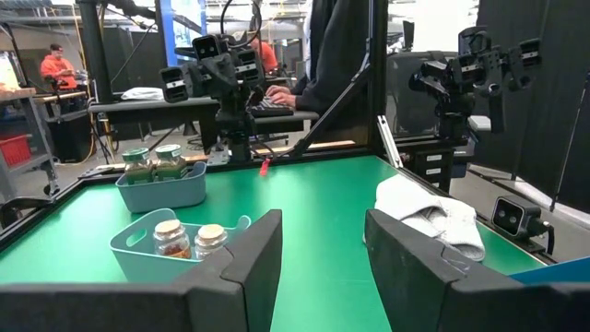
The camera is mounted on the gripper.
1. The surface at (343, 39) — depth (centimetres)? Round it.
The depth is 83 cm.
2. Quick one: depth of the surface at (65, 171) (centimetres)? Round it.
It's about 352 cm away.
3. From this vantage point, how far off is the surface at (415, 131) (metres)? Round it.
I'd say 2.07 m.
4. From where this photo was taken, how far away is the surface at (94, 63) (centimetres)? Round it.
Looks like 102 cm.
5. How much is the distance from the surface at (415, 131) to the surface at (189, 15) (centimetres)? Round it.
~156 cm
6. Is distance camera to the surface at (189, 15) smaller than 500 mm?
no
